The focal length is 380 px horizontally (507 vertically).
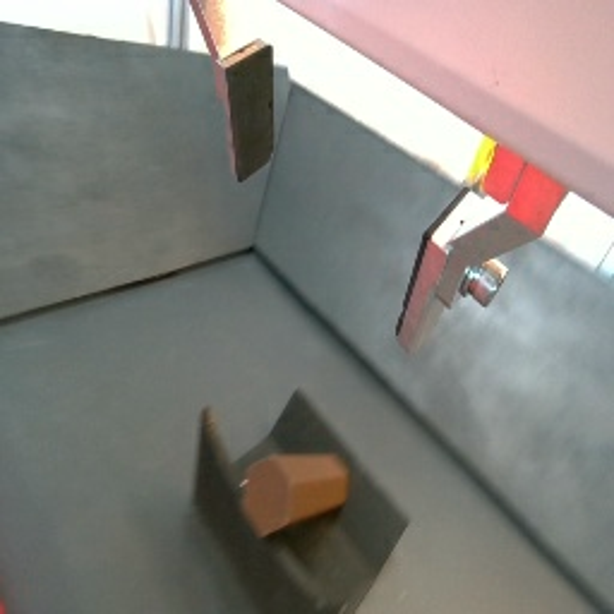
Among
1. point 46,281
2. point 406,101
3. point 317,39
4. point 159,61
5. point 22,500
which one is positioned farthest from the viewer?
point 317,39

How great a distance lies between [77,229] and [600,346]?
524mm

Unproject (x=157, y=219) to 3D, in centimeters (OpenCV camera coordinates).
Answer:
(-16.5, -7.9, 43.4)

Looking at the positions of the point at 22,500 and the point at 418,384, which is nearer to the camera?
the point at 22,500

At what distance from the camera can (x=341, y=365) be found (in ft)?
1.399

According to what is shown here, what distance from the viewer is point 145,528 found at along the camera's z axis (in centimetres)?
25.9

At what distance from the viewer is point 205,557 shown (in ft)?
0.843

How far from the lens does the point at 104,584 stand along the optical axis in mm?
231

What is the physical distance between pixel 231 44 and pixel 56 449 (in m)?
0.260

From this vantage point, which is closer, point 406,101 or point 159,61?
point 159,61

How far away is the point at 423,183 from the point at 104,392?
1.298 feet

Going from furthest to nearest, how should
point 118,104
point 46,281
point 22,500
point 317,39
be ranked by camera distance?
1. point 317,39
2. point 118,104
3. point 46,281
4. point 22,500

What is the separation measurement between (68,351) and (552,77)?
14.95 inches

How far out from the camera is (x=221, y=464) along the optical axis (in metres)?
0.235

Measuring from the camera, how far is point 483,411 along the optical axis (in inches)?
14.72

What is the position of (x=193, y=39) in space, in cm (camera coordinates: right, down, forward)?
(-25.1, -47.7, 87.7)

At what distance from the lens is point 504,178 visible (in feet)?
0.287

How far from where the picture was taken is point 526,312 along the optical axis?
388 millimetres

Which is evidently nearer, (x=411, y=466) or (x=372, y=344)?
(x=411, y=466)

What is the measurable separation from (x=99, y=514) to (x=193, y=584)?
0.246 feet

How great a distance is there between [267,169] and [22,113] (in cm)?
29.3

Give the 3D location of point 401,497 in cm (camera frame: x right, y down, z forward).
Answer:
(9.0, 12.5, 33.1)

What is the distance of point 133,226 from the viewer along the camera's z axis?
41.5 cm
